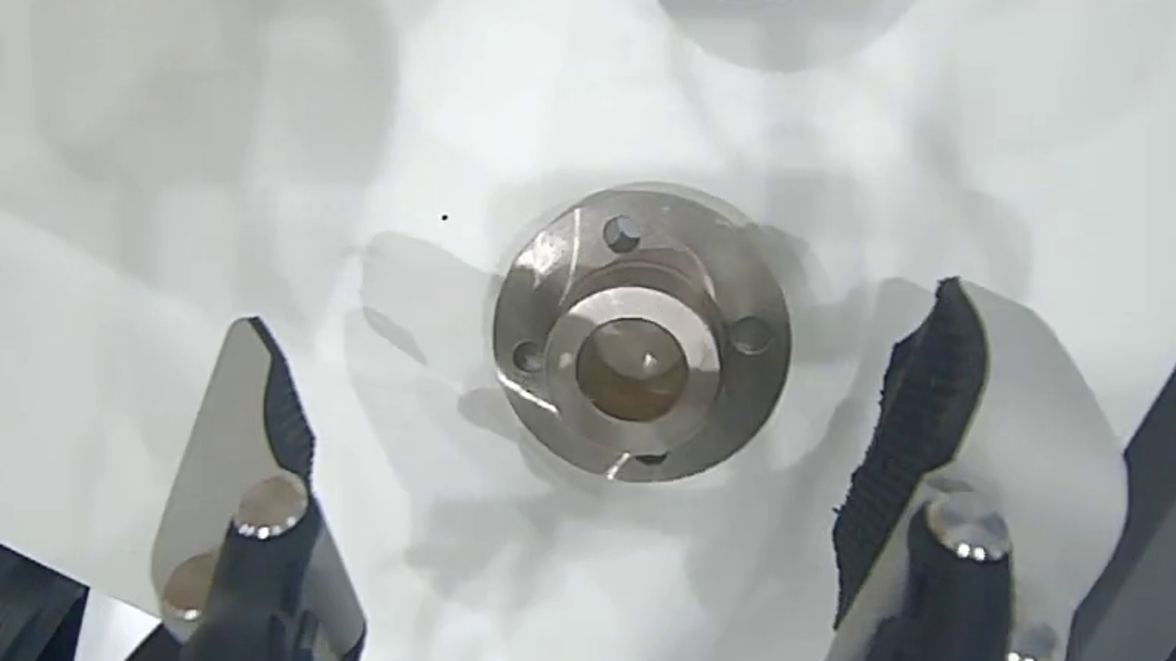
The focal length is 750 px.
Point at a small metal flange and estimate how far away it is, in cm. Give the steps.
Location: (643, 321)
Edge pixels: (581, 202), (701, 471)
Size in pixels = sqrt((701 - 581)**2 + (471 - 202)**2) = 295 px
Real size ~ 5.5 cm
Depth = focal length * real size / size in pixels = 750 * 5.5 / 295 = 14.0 cm
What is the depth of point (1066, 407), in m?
0.085
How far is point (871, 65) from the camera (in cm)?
12.7
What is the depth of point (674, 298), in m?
0.126
